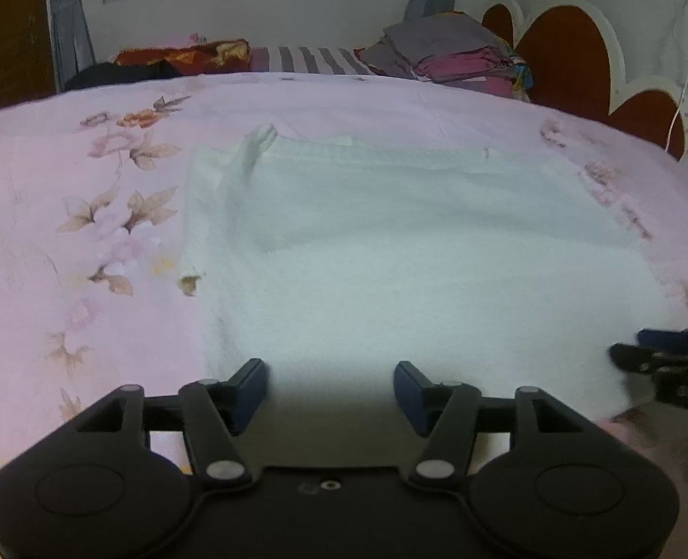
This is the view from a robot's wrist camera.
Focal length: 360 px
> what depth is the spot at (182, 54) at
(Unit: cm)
about 108.1 cm
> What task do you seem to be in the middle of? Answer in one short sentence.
I seem to be folding or laying out a piece of fabric on a bed.
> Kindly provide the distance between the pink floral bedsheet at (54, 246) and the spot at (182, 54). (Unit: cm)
about 130.7 cm
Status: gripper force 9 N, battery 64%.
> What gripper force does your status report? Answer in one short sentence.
My status reports a gripper force of 9 N.
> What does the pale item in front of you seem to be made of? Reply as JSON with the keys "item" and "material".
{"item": "pale item", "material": "soft fabric"}
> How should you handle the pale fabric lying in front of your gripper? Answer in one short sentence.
Pinch it gently by an edge and move slowly so it doesn't bunch up.
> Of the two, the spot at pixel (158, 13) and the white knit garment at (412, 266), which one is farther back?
the spot at pixel (158, 13)
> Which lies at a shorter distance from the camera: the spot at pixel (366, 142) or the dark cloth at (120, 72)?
the spot at pixel (366, 142)
